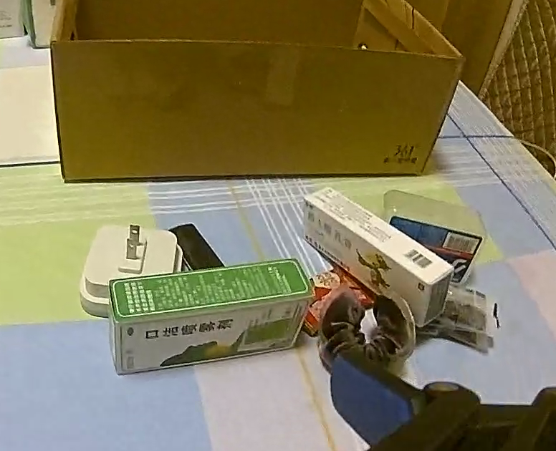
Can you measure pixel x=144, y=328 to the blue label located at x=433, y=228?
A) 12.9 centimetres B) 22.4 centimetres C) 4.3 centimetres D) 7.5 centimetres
B) 22.4 centimetres

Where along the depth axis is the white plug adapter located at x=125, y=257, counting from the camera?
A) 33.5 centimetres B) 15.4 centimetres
A) 33.5 centimetres

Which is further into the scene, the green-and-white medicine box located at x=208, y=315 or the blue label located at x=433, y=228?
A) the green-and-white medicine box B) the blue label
B) the blue label

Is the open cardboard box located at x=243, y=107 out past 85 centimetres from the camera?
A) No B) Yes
A) No

